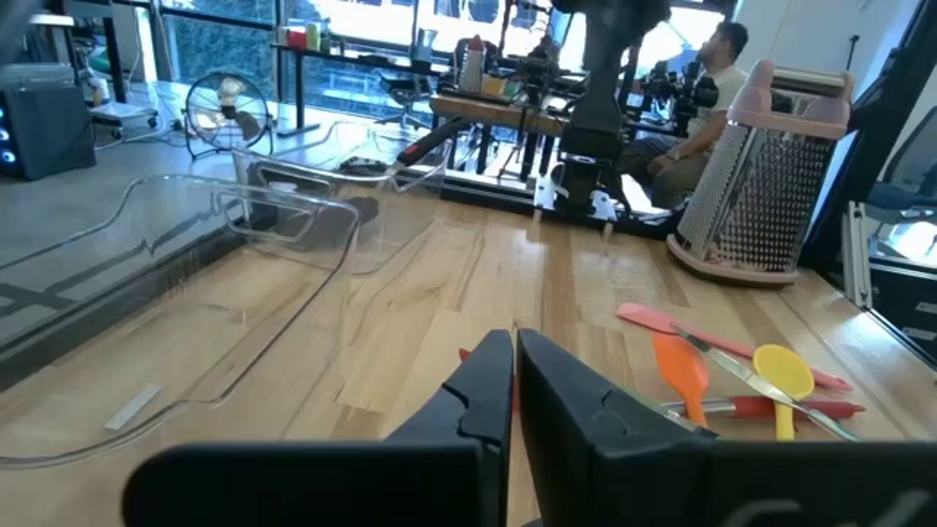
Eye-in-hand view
The yellow spoon lies to the gripper's right.
The orange spatula at pixel (x=681, y=366) lies to the gripper's right.
The pink spatula at pixel (x=636, y=314) lies to the gripper's right.
